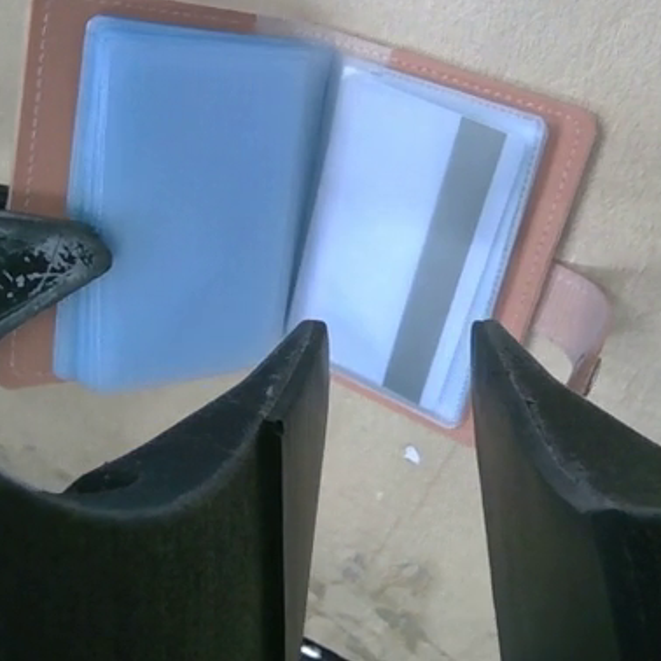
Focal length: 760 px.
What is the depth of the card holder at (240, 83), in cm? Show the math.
Actual size ~ 13.5 cm
Opposite edges: (12, 181), (556, 244)
Apparent size = sqrt((556 - 12)**2 + (244 - 181)**2) = 548 px
Distance = focal length * actual size / apparent size = 760 * 13.5 / 548 = 18.7 cm
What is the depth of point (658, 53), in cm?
18.1
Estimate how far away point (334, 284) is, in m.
0.224
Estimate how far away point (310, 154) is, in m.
0.212
